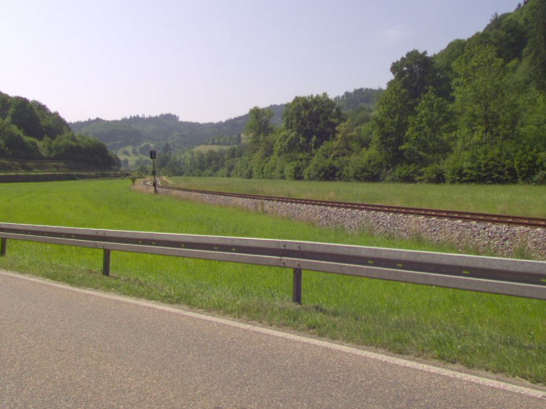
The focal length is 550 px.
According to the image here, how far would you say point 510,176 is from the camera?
59.7 meters

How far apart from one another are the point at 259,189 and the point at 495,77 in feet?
100

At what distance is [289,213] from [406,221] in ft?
31.0

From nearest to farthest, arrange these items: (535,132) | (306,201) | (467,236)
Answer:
1. (467,236)
2. (306,201)
3. (535,132)

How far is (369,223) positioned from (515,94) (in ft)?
169

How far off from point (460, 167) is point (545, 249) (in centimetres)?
5327

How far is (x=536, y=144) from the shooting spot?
199ft

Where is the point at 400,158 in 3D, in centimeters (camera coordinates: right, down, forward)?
(1835, -643, 7990)

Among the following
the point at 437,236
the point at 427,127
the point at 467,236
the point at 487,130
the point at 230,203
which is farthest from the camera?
the point at 427,127

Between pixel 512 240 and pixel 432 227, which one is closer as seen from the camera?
pixel 512 240

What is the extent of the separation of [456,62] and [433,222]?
173ft

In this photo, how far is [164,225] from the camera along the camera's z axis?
906 inches

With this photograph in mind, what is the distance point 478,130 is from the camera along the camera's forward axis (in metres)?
77.6

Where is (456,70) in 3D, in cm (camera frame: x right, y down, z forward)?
(2158, -1536, 6466)

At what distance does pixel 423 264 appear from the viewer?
1316 cm

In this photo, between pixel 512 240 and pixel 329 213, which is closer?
pixel 512 240

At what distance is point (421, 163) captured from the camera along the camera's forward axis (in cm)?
7612

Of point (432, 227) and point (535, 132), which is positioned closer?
point (432, 227)

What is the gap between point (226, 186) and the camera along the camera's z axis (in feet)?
219

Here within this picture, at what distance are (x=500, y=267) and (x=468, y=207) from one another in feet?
38.9

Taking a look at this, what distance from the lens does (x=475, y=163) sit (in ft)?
207

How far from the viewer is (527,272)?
12.2 metres

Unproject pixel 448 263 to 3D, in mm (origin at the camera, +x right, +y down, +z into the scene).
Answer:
(4195, 1353, 13413)
